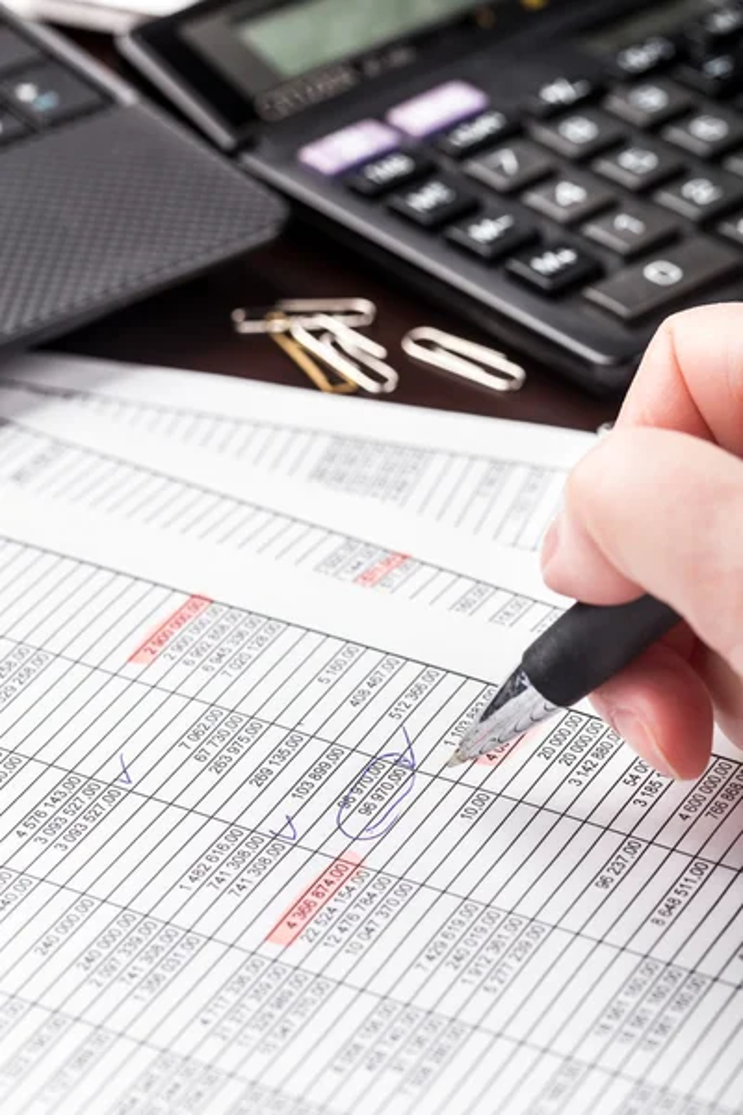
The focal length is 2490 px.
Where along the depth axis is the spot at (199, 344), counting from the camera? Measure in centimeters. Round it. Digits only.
51
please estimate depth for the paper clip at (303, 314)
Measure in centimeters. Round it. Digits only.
52
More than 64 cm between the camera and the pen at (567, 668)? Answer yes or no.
No
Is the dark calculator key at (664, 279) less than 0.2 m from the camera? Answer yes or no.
No
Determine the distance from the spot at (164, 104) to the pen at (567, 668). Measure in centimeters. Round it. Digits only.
22
